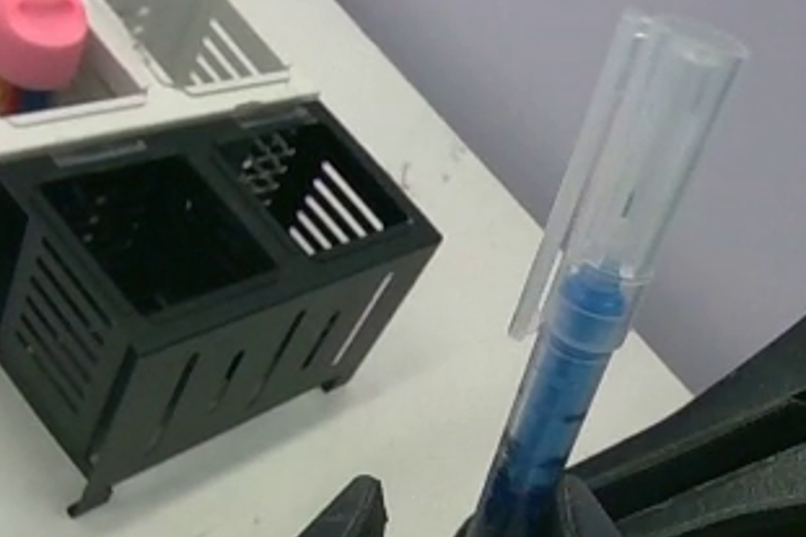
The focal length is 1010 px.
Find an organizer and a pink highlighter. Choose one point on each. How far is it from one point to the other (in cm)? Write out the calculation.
Organizer: at (125, 322), depth ≈ 39.5 cm
Pink highlighter: at (34, 35), depth ≈ 44.0 cm
Offset across the image ≈ 14.2 cm
Depth offset = 44.0 - 39.5 = 4.5 cm
Distance = √(offset across the image² + depth offset²) = √(14.2² + 4.5²) = 14.9 cm
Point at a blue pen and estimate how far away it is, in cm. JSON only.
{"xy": [667, 73], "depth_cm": 11.0}
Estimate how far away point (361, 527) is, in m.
0.123
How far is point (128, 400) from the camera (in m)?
0.418
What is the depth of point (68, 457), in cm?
49.2
